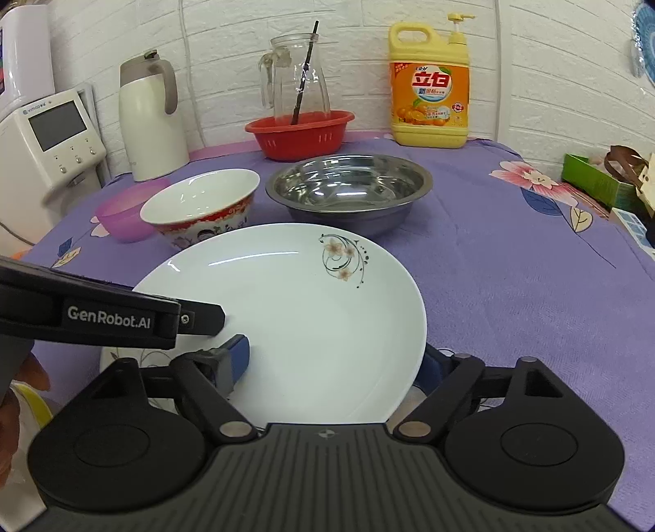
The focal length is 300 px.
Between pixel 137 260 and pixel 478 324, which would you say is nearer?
pixel 478 324

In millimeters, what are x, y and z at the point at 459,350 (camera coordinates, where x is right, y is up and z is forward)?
(74, -48, 157)

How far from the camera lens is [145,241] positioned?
11.61 inches

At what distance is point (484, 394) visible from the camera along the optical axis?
81mm

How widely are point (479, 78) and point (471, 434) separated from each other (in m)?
0.70

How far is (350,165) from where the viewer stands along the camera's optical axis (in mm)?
299

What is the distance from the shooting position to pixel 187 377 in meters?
0.07

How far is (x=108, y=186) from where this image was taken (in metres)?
0.53

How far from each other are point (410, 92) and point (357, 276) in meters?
0.43

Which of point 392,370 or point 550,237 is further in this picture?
point 550,237

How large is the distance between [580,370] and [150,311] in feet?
0.72

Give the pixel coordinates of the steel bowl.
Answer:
[348,188]

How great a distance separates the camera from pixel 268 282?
18.6cm

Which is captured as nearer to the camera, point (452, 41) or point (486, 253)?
point (486, 253)

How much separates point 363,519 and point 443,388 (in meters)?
0.04

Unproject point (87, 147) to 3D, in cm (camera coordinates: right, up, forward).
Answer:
(-57.2, 28.3, 51.8)

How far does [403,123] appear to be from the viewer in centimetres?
48.9

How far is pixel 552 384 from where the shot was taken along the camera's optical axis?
0.214 feet
